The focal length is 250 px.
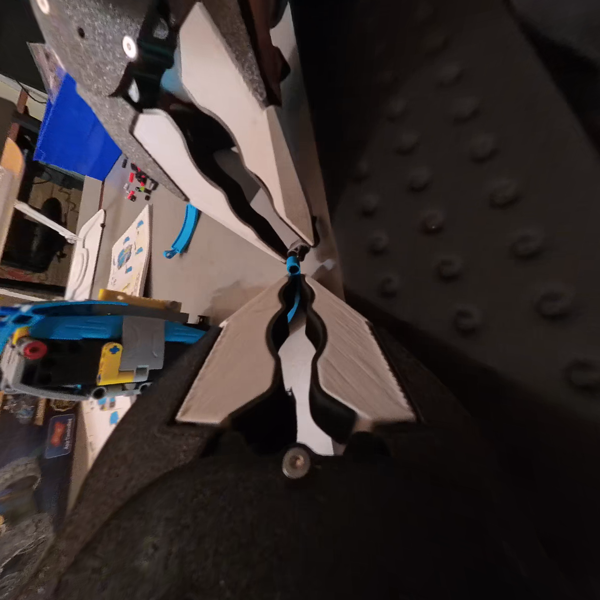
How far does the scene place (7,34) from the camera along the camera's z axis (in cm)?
105.5

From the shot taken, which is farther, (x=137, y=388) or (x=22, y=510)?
(x=22, y=510)

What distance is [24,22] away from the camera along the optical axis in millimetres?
1101

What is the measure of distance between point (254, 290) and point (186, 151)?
9.9 cm

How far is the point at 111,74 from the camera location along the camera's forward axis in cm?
11.2

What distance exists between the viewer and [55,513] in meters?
0.330

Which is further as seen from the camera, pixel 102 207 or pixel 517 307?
pixel 102 207

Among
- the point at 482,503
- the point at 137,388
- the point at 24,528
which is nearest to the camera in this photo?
the point at 482,503

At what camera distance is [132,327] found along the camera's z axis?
0.510 ft

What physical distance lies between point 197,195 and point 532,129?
146 millimetres

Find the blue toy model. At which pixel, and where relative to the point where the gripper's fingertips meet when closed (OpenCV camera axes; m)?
(97, 341), offset (-0.116, 0.038, -0.009)

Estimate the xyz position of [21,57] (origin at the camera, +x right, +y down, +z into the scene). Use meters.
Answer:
(-1.183, -1.028, 1.067)

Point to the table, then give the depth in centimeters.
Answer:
(207, 266), 24.0 centimeters

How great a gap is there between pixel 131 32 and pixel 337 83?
10.7 cm

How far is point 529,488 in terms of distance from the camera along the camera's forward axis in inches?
2.97

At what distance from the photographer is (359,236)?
126 mm

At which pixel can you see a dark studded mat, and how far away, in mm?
(471, 227), 97 mm

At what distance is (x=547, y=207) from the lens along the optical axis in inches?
3.33

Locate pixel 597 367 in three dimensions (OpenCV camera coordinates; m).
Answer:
(0.085, 0.019, 0.072)

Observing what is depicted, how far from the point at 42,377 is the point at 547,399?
0.212m
